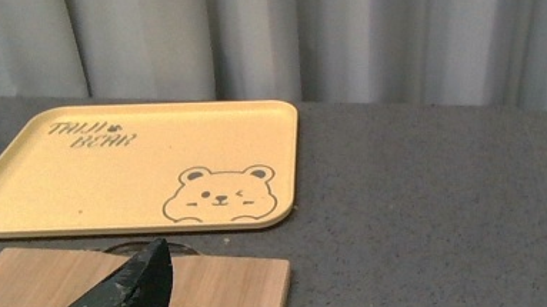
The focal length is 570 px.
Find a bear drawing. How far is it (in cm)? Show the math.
Position in the image: (210, 197)
Endpoints: (173, 196), (271, 194)
Size in pixels = √((271 - 173)² + (196 - 194)²) = 98 px
Actual size ≈ 9.7 cm
Distance from the camera = focal length · actual size / size in pixels = 570 · 9.7 / 98 = 56.4 cm
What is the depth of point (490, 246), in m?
0.492
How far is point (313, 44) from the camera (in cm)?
72.1
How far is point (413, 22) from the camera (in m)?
0.700
